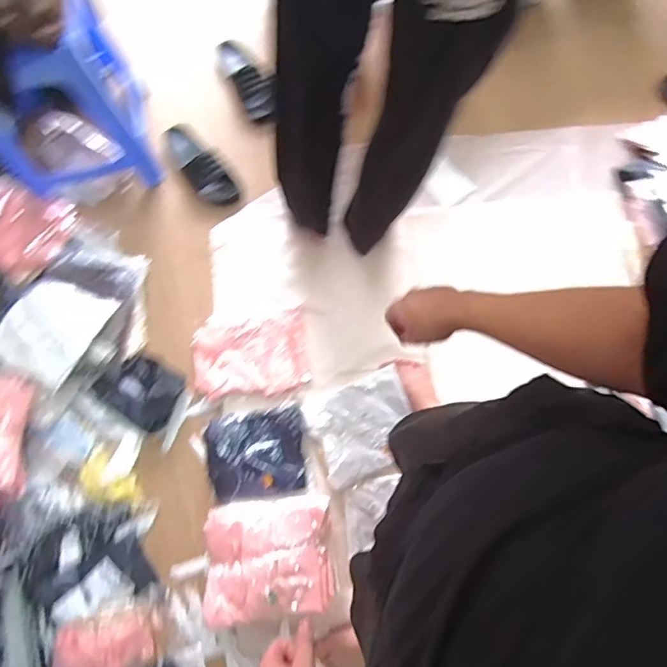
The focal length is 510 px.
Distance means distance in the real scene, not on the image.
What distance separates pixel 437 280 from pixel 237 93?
0.806m

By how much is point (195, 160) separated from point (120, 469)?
83.1 cm

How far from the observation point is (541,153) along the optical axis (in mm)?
1456

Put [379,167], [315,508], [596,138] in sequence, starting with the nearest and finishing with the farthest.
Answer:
[379,167], [315,508], [596,138]

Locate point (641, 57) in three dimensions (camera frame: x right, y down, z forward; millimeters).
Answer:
(898, -803, 1489)

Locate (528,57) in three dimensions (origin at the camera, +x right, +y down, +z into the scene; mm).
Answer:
(560, -791, 1466)

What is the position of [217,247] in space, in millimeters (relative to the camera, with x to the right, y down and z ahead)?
(-323, -241, 1428)

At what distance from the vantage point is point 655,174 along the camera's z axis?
1333mm

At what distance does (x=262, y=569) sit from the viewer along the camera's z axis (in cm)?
113.8

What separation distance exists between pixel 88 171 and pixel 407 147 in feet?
2.771

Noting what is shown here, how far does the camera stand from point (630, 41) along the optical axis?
146.5 cm

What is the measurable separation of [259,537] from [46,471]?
0.545m

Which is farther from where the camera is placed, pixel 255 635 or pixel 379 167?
pixel 255 635

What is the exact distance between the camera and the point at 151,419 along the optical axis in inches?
50.61

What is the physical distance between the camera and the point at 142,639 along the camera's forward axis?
115.3 cm

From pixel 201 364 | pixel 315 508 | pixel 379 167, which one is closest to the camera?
pixel 379 167

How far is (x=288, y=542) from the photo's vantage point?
3.753 feet

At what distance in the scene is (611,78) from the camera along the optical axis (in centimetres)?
149.4

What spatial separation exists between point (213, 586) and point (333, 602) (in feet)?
0.890

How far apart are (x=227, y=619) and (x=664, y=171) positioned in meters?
1.526

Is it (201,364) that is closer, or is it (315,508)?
(315,508)

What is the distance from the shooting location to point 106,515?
1220 mm
